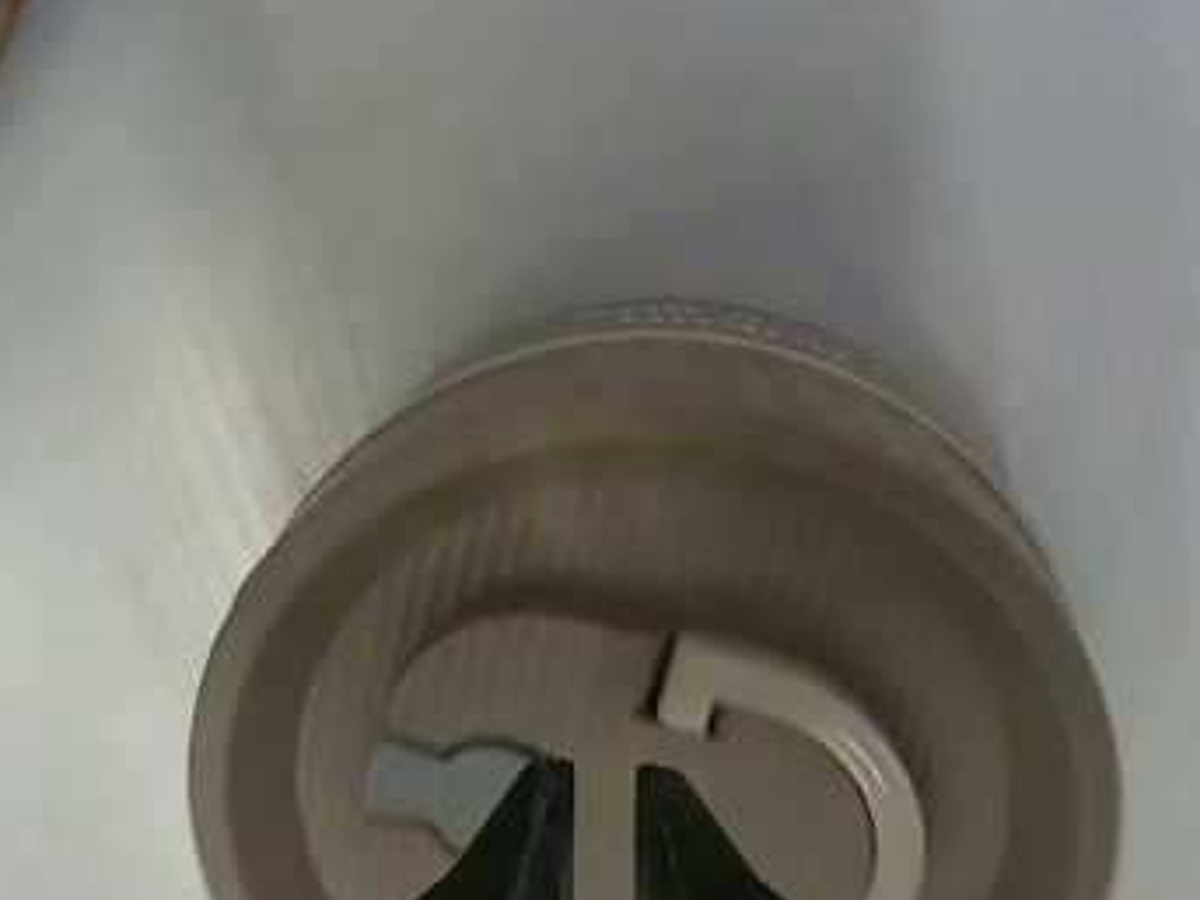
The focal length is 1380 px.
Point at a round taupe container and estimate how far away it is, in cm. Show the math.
Pixel: (666, 534)
Edges: (206, 878), (1051, 579)
Apparent span = √((1051 − 206)² + (878 − 579)²) = 896 px
Real span ≈ 11.0 cm
Distance from the camera = focal length × real span ÷ apparent span = 1380 × 11.0 ÷ 896 = 16.9 cm
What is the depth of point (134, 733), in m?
0.243
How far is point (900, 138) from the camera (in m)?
0.196
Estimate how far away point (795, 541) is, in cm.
15.7
